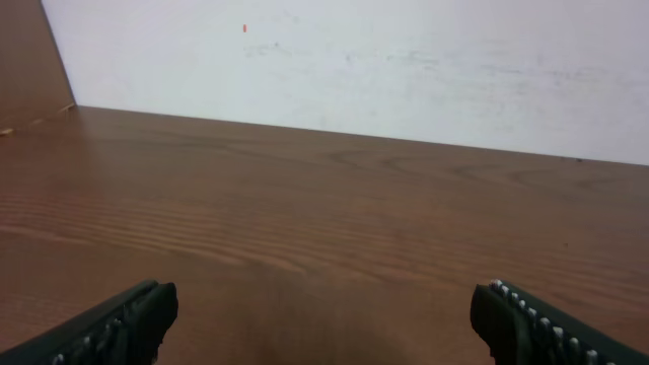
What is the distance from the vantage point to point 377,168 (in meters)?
0.511

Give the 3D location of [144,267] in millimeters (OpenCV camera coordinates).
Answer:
(-176, 81, 316)

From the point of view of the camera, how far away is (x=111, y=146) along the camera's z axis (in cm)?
51.9

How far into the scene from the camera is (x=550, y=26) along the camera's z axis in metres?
0.500

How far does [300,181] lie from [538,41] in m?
0.434

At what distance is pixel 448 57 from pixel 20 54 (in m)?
0.710

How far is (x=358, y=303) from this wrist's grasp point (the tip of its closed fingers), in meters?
0.219

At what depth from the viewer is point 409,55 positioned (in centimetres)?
54.3

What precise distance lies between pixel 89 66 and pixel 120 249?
463 millimetres

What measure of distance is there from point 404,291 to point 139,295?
0.883 feet

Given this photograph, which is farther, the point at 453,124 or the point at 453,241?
the point at 453,124

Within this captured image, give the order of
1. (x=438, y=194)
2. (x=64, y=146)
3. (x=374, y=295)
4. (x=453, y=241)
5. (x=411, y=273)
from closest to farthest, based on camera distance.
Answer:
(x=374, y=295)
(x=411, y=273)
(x=453, y=241)
(x=438, y=194)
(x=64, y=146)

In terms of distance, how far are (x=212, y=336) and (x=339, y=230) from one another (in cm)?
17.4

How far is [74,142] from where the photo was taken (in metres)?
0.521

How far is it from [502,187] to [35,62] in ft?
2.640

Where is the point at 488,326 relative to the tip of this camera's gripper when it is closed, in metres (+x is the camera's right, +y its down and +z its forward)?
(0.049, 0.009, 0.001)

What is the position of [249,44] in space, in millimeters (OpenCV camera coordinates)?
(-132, -237, 561)

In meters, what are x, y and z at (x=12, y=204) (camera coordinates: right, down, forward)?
(-0.368, 0.025, 0.382)

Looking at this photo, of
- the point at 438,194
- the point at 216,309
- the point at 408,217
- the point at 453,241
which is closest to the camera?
the point at 216,309

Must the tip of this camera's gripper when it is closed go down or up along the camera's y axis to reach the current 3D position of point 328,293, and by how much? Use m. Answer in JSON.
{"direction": "down", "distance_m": 0.069}

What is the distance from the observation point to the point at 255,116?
2.056 feet

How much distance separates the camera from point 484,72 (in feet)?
1.784

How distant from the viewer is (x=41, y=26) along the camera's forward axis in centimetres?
57.1

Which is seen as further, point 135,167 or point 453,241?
point 135,167

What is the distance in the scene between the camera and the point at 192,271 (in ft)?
1.038

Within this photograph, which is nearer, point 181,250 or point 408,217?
point 181,250

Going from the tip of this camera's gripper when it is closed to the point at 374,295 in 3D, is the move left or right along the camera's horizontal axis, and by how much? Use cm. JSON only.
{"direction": "right", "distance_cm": 4.5}
